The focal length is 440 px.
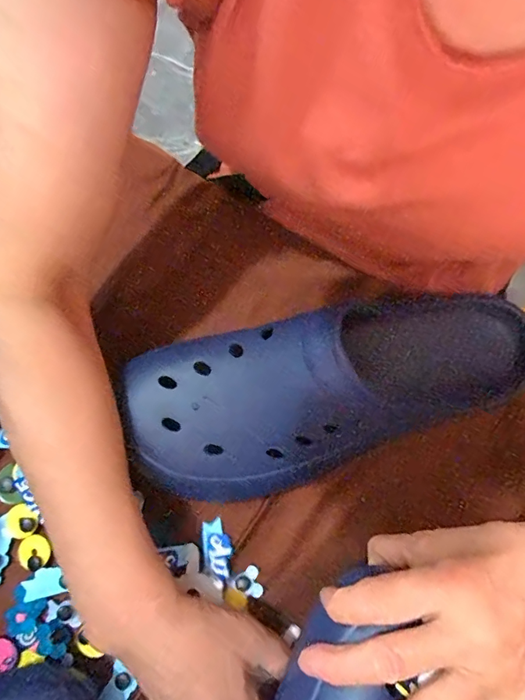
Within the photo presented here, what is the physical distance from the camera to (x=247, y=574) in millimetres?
318

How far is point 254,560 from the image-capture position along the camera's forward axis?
1.059 ft

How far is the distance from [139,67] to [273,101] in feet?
0.218

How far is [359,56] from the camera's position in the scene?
0.203m

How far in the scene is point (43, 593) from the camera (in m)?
0.309

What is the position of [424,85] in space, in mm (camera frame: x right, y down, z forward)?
(75, -124, 211)

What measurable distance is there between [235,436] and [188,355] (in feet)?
0.207

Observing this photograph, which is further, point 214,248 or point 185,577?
point 214,248

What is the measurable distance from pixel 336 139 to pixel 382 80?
0.113ft

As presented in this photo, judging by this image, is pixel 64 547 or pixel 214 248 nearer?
pixel 64 547

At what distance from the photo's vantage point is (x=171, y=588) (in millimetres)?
250

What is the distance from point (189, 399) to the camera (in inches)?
11.12

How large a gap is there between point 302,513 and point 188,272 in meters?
0.213

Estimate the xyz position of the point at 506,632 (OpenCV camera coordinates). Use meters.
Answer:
(0.111, 0.130, 0.207)

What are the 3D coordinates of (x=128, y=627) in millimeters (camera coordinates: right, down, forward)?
(-73, 149, 231)

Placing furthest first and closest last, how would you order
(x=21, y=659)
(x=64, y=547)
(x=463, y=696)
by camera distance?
(x=21, y=659), (x=64, y=547), (x=463, y=696)

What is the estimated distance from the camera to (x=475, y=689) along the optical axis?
203 mm

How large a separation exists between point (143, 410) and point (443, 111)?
237 mm

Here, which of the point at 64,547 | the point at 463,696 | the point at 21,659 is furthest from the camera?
the point at 21,659

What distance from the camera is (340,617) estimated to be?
0.744ft

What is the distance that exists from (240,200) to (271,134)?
0.139 meters

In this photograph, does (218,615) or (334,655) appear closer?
(334,655)

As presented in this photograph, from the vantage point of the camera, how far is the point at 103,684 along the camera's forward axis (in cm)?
30.2
